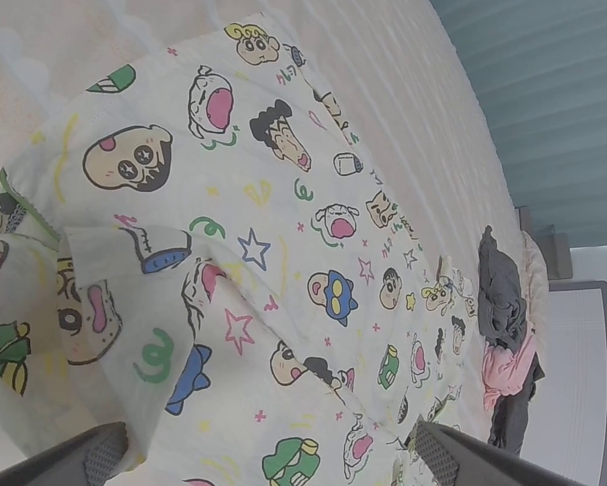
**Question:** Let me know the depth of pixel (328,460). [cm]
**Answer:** Somewhere near 20.4 cm.

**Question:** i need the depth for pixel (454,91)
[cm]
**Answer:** Approximately 76.5 cm.

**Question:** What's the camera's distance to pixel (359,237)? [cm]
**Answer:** Maybe 29.4 cm.

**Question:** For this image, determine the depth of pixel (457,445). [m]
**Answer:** That's 0.067 m.

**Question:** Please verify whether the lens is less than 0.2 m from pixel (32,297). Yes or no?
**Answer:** yes

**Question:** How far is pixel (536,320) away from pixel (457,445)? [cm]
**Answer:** Roughly 143.0 cm in a straight line.

